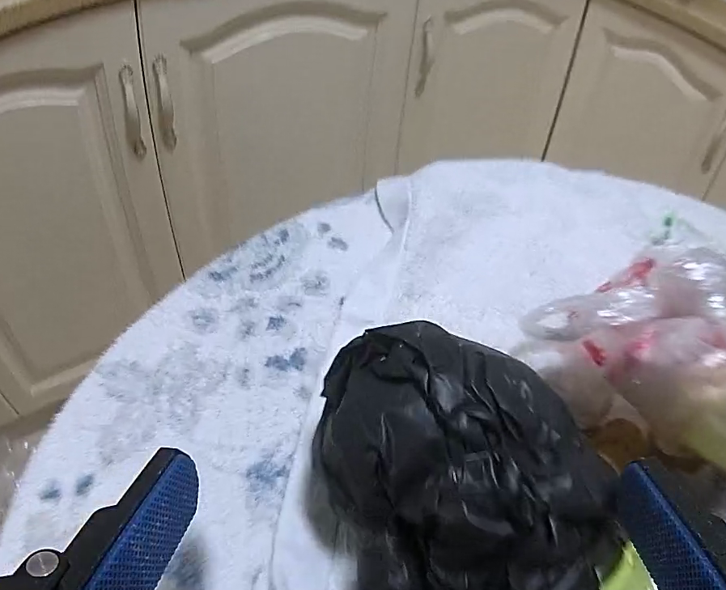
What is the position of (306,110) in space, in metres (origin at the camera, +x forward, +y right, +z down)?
(0.916, -0.109, -0.341)

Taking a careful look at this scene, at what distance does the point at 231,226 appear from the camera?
101.5cm

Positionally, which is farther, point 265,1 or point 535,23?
point 535,23

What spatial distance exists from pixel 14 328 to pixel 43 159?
1.208ft

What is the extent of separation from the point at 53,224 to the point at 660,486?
945 millimetres

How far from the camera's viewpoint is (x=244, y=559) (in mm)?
172

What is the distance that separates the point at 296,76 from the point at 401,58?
0.214m

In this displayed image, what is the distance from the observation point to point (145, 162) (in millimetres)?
823

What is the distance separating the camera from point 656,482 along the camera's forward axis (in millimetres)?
95

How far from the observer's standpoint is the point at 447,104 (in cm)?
106.5

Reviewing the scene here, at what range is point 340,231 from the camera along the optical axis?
0.320 meters

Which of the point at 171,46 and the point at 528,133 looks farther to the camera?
the point at 528,133

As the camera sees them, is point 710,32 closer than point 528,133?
Yes

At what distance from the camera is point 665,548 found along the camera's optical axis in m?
0.083

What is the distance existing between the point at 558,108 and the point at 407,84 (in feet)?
1.306

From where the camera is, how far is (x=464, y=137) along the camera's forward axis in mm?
1154

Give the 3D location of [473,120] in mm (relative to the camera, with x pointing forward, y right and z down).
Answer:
(1130, 246, -405)

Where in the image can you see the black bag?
(469, 509)
